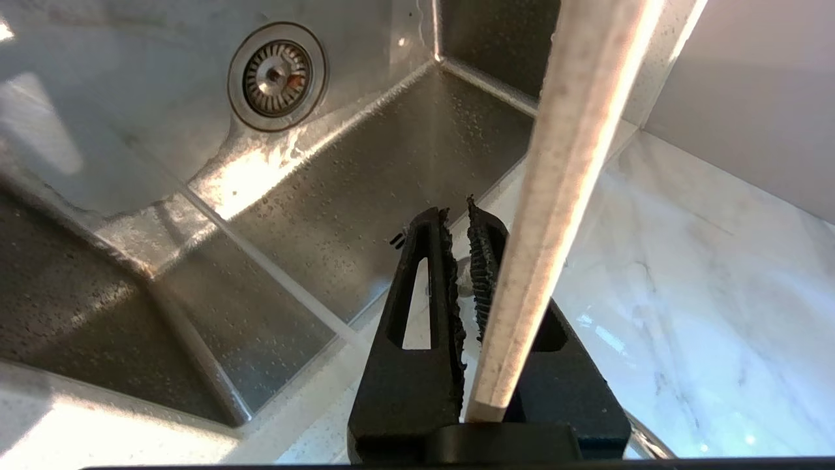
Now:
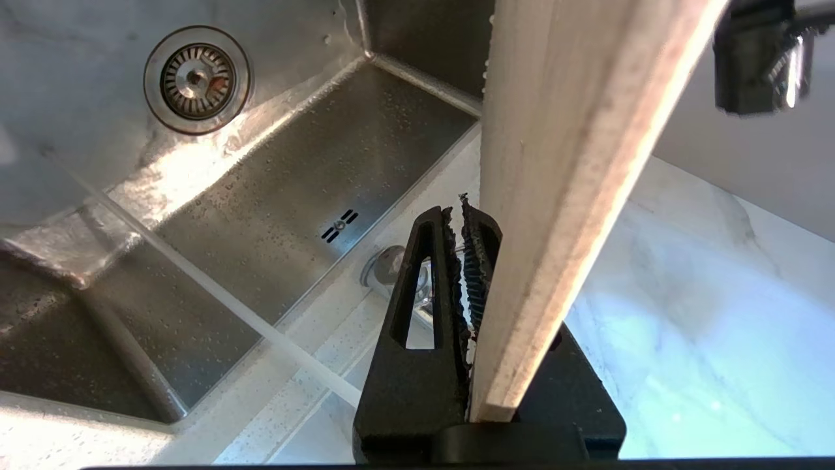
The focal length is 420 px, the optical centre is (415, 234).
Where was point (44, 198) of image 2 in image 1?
[125, 189]
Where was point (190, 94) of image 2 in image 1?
[268, 91]
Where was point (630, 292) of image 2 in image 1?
[709, 319]
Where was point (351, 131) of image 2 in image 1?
[420, 135]
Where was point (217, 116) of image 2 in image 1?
[290, 114]
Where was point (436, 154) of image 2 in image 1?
[508, 163]
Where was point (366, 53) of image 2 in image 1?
[436, 57]
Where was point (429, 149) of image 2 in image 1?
[501, 158]
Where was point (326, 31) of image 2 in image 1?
[401, 32]
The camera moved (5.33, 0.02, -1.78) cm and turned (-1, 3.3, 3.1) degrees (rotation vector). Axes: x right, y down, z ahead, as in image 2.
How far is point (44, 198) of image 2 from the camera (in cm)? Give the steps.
Same point in image 1: (125, 189)
Lens distortion: small
Corrected for the turn = (125, 189) rotated by (1, -3.3, -3.1) degrees = (85, 197)
Disparity in x = 85 - 44 = 41 px
Pixels from centre = 85 - 415 = -330 px
Depth = (focal length * move right - pixels from centre * move ahead) / disparity = (420 * 5.33 - (-330) * (-1.78)) / 41 = (2238.6 - 587.4) / 41 = 1651.2 / 41 = 40.3 cm
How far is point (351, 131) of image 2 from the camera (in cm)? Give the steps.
Same point in image 1: (420, 135)
Lens distortion: small
Corrected for the turn = (420, 135) rotated by (1, -3.3, -3.1) degrees = (390, 128)
Disparity in x = 390 - 351 = 39 px
Pixels from centre = 390 - 415 = -25 px
Depth = (focal length * move right - pixels from centre * move ahead) / disparity = (420 * 5.33 - (-25) * (-1.78)) / 39 = (2238.6 - 44.5) / 39 = 2194.1 / 39 = 56.3 cm
